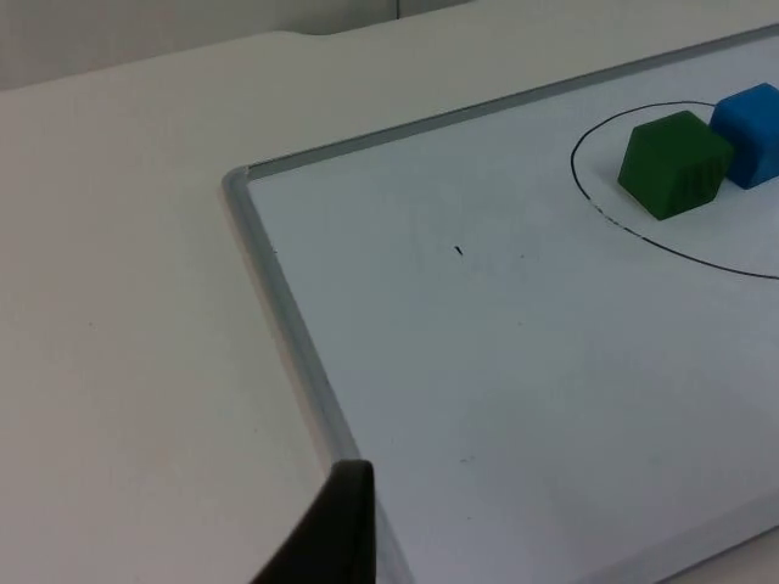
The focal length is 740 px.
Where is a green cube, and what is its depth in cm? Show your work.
Location: (677, 161)
Opposite edges: (633, 132), (713, 197)
Size in pixels = sqrt((713 - 633)^2 + (197 - 132)^2) = 103 px
Actual size ≈ 7.6 cm
Distance from the camera = focal length * actual size / size in pixels = 740 * 7.6 / 103 = 54.6 cm
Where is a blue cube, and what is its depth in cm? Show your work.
Location: (745, 118)
Opposite edges: (744, 91), (744, 187)
Size in pixels = 187 - 91 = 96 px
Actual size ≈ 6.9 cm
Distance from the camera = focal length * actual size / size in pixels = 740 * 6.9 / 96 = 53.2 cm
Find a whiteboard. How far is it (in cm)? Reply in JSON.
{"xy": [548, 359], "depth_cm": 46.3}
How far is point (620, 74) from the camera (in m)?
0.66
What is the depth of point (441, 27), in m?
0.72
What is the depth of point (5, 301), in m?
0.51
